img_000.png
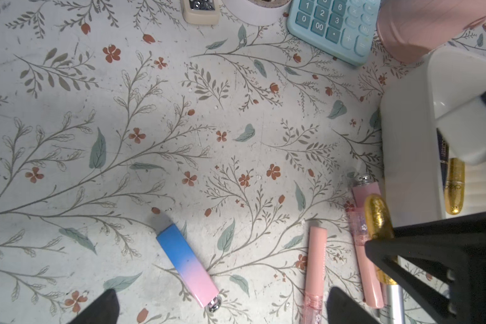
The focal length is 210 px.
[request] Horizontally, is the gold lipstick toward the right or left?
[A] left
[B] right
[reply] B
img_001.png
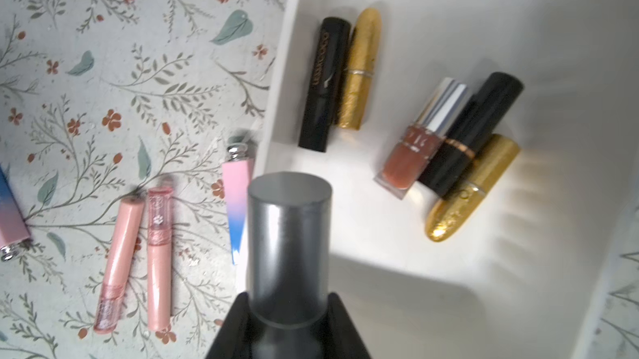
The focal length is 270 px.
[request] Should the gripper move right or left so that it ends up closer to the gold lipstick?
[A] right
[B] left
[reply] A
